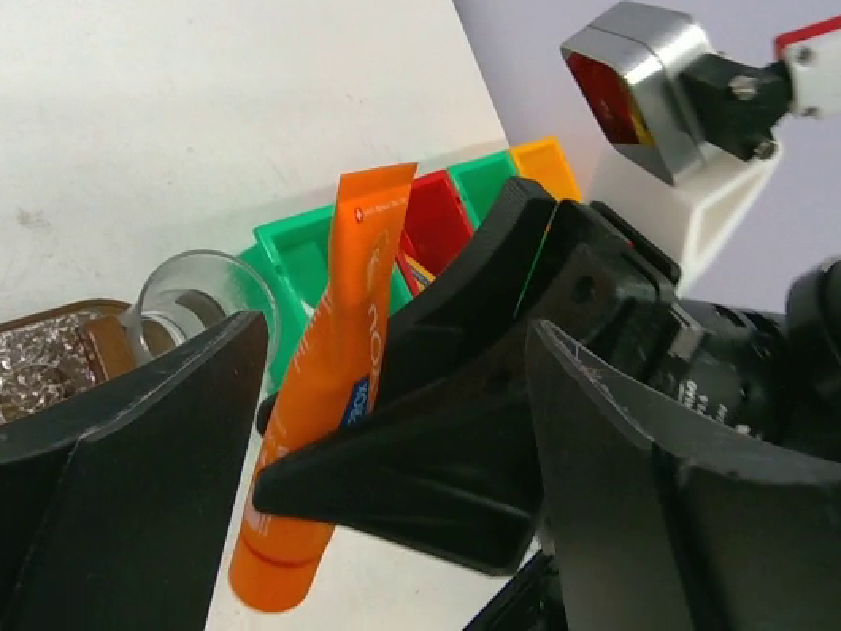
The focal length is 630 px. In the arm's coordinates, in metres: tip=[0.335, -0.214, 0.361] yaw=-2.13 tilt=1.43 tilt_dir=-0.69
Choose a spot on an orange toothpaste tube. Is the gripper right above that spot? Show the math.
Orange toothpaste tube: at (330, 384)
Spot straight below the gripper: (21, 477)
Gap right in the picture ≈ 0.006 m
Gap up in the picture ≈ -0.006 m, after correcting for the viewing angle (in raw pixels, the point is above the landing spot)
Picture right, in the arm's axes = (cos(yaw), sin(yaw)) = (cos(-2.13), sin(-2.13)) = (-0.531, -0.848)
Picture up, in the arm's axes = (-sin(yaw), cos(yaw)) = (0.848, -0.531)
Move = gap right * picture right + gap up * picture up = 0.006 * (-0.531, -0.848) + (-0.006) * (0.848, -0.531) = (-0.008, -0.002) m
Goal = tip + move = (0.335, -0.214) + (-0.008, -0.002) = (0.327, -0.216) m
Distance to move = sqrt((-0.008)^2 + (-0.002)^2) = 0.008 m
Lined up (within 0.02 m)? 0.008 < 0.02, so yes
